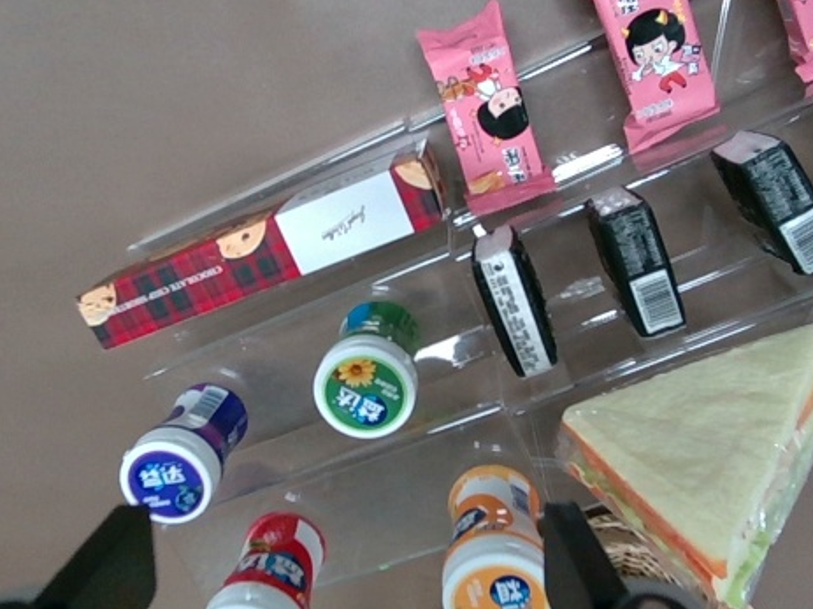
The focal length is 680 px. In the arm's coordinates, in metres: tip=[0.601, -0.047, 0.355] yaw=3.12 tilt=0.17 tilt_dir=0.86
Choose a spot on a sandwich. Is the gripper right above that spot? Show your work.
Sandwich: pixel (699, 451)
Spot straight below the gripper: (437, 230)
Gap right in the image ≈ 0.129 m
Gap up in the image ≈ -0.068 m
Image right, in the arm's axes = (cos(yaw), sin(yaw)) = (cos(3.12), sin(3.12)) = (-1.000, 0.022)
Image up, in the arm's axes = (-sin(yaw), cos(yaw)) = (-0.022, -1.000)
Move = gap right * image right + gap up * image up = 0.129 * (-1.000, 0.022) + (-0.068) * (-0.022, -1.000) = (-0.128, 0.071) m
Goal = tip + move = (0.601, -0.047) + (-0.128, 0.071) = (0.473, 0.024) m
Distance to move = sqrt((-0.128)^2 + 0.071^2) = 0.146 m
Lined up (within 0.02 m)? 0.146 >= 0.02, so no
